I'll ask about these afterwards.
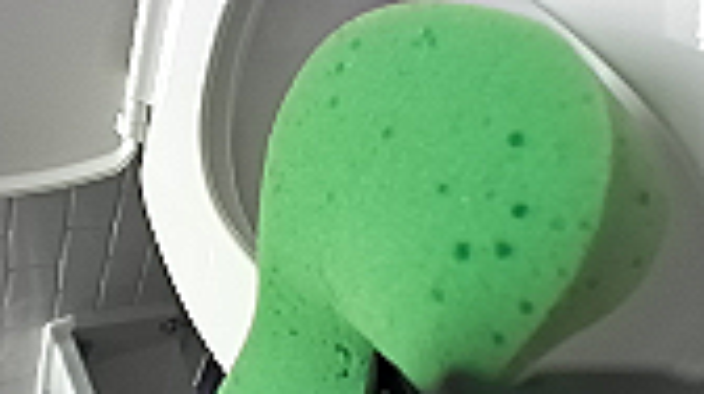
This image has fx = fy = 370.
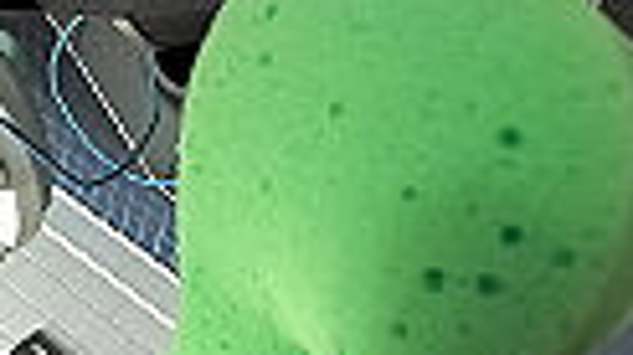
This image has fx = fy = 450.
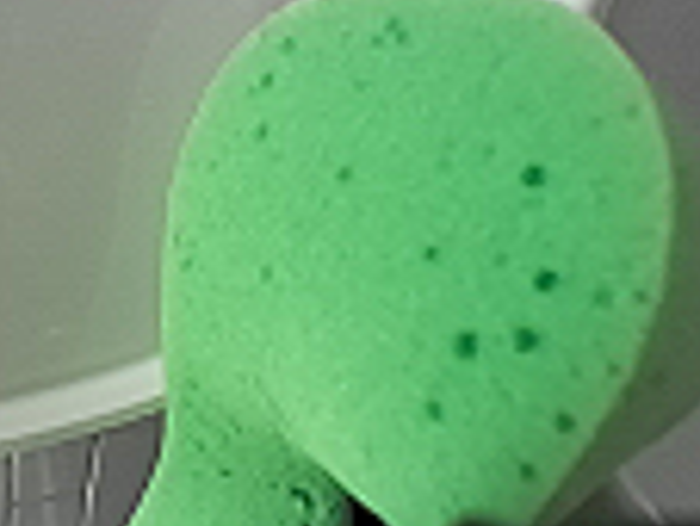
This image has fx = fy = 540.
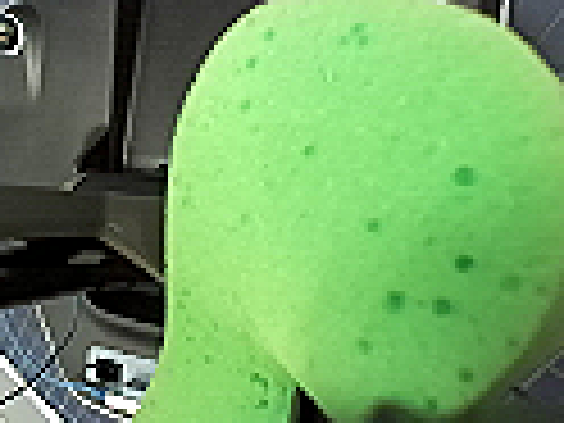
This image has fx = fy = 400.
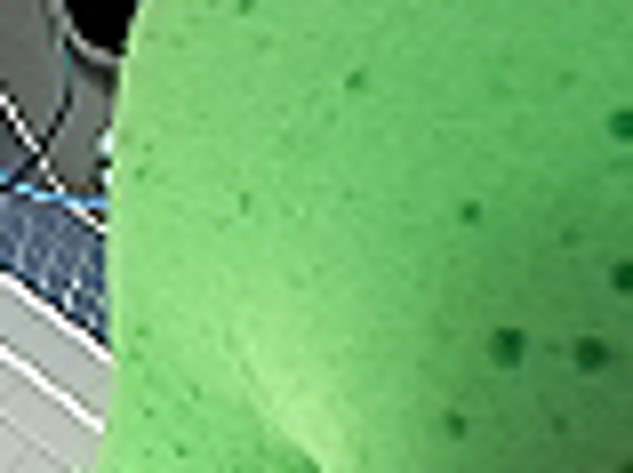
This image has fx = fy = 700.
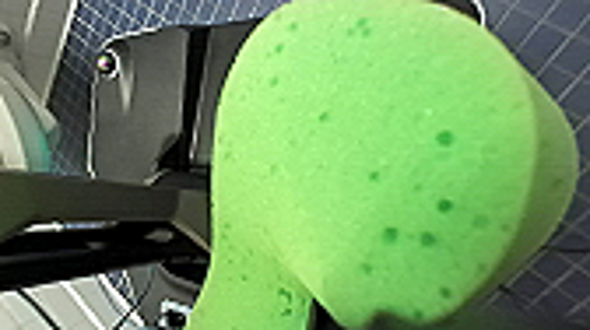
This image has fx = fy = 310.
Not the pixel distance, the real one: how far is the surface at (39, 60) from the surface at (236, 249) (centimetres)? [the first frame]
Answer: about 21.8 cm
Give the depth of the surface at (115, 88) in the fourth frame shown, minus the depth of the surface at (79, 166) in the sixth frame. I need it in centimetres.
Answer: -59.2 cm
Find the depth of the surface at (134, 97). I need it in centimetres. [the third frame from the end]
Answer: about 50.3 cm
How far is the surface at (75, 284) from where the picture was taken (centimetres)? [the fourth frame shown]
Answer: about 27.0 cm
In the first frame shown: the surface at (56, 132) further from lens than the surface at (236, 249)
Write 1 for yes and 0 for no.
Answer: 1
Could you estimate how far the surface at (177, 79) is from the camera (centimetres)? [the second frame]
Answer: about 42.2 cm
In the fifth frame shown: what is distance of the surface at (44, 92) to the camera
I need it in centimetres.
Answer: about 48.2 cm
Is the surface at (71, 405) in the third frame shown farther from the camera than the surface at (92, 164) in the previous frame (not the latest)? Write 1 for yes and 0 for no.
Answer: 0
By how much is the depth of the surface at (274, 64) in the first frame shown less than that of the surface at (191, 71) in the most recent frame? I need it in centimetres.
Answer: 17.2 cm
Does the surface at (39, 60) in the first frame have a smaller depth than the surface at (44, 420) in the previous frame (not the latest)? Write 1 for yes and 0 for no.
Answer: 1
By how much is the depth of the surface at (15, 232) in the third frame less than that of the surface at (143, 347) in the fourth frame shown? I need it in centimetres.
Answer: 30.4 cm
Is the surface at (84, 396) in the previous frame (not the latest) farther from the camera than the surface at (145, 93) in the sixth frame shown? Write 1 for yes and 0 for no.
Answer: 1
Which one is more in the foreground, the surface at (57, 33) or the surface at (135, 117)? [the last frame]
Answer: the surface at (135, 117)
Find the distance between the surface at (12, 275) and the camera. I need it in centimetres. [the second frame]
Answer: about 97.4 cm
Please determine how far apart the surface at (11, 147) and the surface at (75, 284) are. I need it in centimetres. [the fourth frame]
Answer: about 37.9 cm
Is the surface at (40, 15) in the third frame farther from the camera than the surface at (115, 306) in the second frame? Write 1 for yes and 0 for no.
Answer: 0
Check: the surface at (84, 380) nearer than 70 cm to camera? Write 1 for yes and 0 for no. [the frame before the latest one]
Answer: 0
